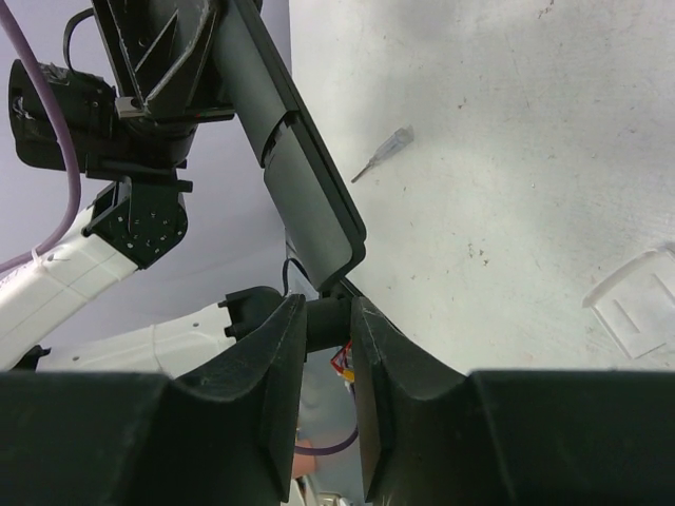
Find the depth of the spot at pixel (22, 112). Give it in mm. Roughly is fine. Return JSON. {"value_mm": 272}
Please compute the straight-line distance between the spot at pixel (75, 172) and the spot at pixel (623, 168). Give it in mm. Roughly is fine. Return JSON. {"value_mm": 330}
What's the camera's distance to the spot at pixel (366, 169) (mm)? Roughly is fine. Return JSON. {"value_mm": 430}
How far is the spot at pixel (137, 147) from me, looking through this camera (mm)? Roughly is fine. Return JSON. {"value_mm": 320}
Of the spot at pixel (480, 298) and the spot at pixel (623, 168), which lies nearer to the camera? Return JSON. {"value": "spot at pixel (623, 168)"}
